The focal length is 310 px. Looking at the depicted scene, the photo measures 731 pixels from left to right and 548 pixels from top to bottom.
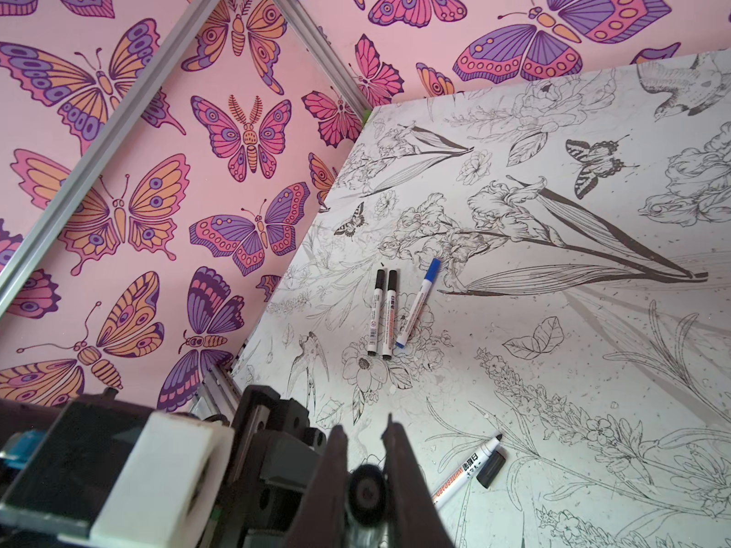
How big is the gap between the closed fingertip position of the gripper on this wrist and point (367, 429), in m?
0.38

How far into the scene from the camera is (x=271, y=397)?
18.1cm

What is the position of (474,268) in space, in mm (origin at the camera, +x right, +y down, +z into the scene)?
(154, -8, 440)

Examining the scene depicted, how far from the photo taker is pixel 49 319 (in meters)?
0.53

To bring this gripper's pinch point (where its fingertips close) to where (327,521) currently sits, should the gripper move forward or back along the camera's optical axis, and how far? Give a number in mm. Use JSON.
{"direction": "back", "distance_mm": 33}

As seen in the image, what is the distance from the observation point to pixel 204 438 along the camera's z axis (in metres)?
0.09

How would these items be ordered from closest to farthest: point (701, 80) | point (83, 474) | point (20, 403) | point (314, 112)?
point (83, 474) < point (20, 403) < point (701, 80) < point (314, 112)

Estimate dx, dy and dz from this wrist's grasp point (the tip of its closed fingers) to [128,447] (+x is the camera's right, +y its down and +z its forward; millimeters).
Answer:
(-67, -2, -6)

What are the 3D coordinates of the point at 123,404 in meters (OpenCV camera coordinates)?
(-0.075, 0.038, 0.096)

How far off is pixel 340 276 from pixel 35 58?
1.839ft

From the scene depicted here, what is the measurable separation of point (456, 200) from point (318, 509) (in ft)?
1.62

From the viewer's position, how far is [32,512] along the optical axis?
3.12 inches

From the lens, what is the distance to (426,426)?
393 millimetres

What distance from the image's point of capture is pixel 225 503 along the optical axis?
14.5 centimetres

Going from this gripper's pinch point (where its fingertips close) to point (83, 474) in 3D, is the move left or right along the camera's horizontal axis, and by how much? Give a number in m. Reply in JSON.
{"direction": "left", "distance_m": 0.075}

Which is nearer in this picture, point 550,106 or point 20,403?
point 20,403

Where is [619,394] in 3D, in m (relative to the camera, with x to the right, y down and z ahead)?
(0.242, 0.107, 0.297)

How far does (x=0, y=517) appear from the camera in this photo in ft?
0.26

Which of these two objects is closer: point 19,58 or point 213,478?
point 213,478

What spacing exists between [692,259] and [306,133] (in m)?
0.72

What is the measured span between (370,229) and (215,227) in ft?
1.12

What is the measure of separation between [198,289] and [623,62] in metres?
0.84

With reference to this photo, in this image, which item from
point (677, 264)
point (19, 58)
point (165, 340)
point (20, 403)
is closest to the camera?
point (20, 403)

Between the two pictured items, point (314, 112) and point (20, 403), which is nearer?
point (20, 403)

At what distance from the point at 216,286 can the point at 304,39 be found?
561 millimetres

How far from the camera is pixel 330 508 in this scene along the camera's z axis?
0.213 feet

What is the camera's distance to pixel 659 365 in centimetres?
28.9
